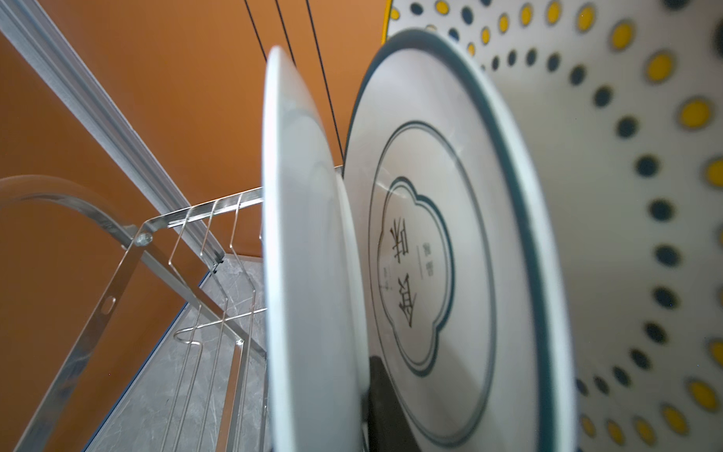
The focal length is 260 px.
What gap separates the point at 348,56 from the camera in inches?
11.81

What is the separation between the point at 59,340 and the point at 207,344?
21.5cm

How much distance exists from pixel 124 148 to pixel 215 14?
12.72 inches

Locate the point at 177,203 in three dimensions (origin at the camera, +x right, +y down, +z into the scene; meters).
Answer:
(-0.408, -0.047, 0.562)

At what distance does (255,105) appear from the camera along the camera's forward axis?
1.215 feet

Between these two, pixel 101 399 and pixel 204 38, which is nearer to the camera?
pixel 204 38

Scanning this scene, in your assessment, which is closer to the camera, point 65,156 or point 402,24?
point 402,24

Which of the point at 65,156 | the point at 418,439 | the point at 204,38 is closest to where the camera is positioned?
the point at 418,439

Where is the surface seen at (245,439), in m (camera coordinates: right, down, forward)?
(-0.174, 0.298, 0.393)

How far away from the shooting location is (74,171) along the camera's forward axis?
410 mm

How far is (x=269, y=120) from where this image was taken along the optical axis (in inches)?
2.32

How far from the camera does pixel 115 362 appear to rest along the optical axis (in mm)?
482

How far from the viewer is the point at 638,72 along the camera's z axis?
6.3 cm

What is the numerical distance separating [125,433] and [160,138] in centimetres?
47.0

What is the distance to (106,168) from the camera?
1.486ft

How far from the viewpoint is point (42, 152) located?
0.37 m

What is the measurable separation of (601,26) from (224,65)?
397 millimetres
